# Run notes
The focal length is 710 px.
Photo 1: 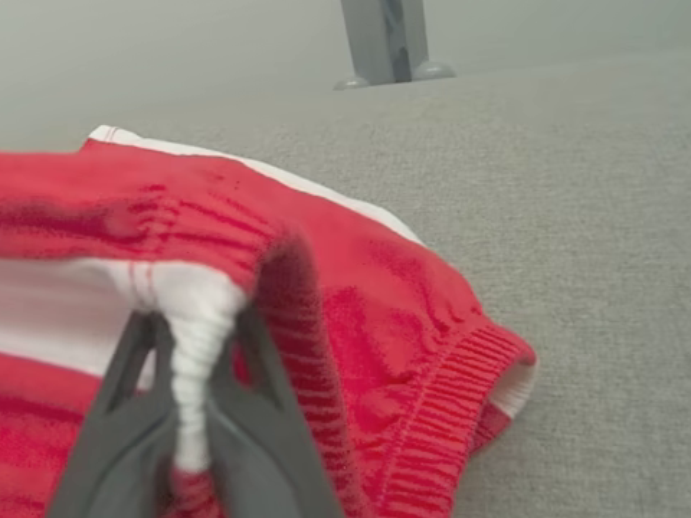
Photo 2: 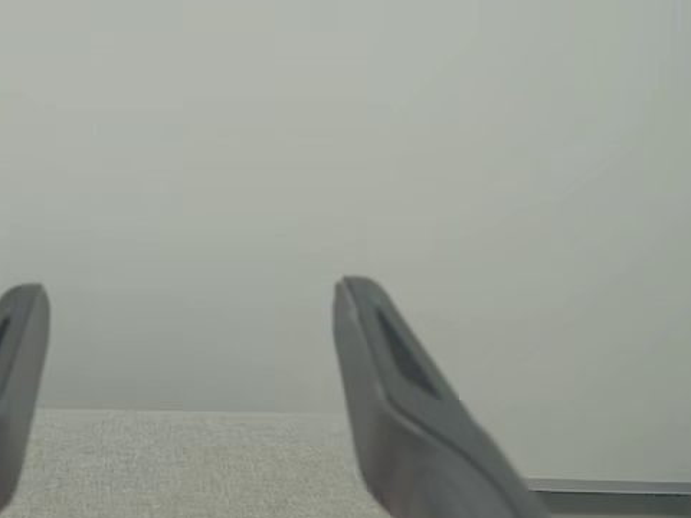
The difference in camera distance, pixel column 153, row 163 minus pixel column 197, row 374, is -13.1 centimeters.
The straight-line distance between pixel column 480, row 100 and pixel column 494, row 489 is 61.8 centimeters.
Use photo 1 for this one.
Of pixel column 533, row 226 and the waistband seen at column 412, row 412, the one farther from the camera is pixel column 533, row 226.
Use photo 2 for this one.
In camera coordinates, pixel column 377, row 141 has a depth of 66.0 centimeters.
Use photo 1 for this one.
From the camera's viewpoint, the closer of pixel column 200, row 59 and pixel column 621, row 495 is pixel column 621, row 495.
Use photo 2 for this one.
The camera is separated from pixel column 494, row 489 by 7.8 centimeters.
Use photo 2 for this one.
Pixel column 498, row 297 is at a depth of 78.3 centimeters.
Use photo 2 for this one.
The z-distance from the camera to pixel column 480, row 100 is 66.5 centimeters.
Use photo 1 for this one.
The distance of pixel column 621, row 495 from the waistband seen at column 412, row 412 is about 5.8 centimeters.
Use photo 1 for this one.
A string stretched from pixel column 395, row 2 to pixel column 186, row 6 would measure 19.4 centimeters.
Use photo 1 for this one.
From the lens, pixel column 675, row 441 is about 19.8 centimeters away.
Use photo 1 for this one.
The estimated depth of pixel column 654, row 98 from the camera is 33.4 centimeters.
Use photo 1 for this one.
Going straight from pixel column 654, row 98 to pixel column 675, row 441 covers 18.4 centimeters.
